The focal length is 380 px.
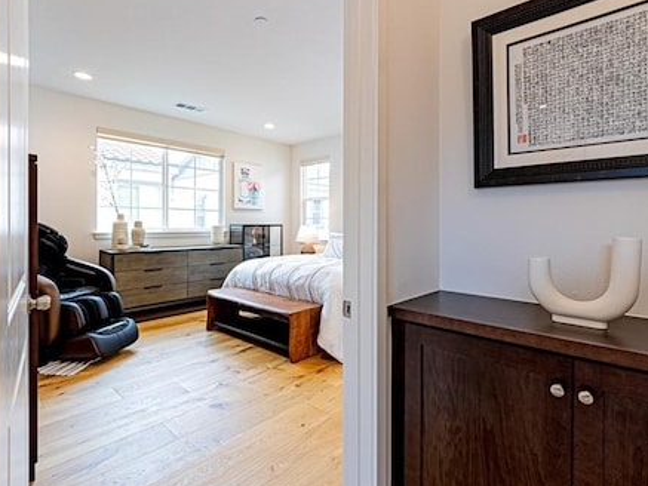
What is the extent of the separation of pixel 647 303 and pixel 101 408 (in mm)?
2610

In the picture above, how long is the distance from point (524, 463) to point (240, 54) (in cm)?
323

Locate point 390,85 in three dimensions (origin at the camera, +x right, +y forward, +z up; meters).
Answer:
(0.21, 1.19, 0.48)

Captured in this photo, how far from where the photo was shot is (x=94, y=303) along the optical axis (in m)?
3.10

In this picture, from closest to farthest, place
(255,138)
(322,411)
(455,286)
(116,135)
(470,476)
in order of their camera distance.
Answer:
1. (470,476)
2. (455,286)
3. (322,411)
4. (116,135)
5. (255,138)

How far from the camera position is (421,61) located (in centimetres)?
135

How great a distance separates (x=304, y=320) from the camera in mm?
3055

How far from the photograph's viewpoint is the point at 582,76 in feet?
3.70

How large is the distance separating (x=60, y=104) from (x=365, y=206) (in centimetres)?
439

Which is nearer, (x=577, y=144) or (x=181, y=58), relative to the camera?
(x=577, y=144)

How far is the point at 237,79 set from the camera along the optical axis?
365cm

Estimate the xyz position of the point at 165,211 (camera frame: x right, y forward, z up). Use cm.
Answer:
(-209, 509, 42)

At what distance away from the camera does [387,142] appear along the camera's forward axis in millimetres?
1169

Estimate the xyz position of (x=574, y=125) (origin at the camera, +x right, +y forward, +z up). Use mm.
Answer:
(746, 1148, 350)

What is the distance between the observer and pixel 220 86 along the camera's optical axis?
3.85 m

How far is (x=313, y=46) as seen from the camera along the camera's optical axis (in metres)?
3.00

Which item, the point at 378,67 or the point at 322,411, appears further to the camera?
the point at 322,411

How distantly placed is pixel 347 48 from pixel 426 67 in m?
0.37

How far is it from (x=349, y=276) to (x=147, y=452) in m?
1.44

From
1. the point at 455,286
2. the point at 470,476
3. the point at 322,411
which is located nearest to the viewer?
the point at 470,476

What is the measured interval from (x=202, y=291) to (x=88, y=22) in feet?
9.87

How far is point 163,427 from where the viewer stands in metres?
2.04

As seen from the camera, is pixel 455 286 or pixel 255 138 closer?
pixel 455 286
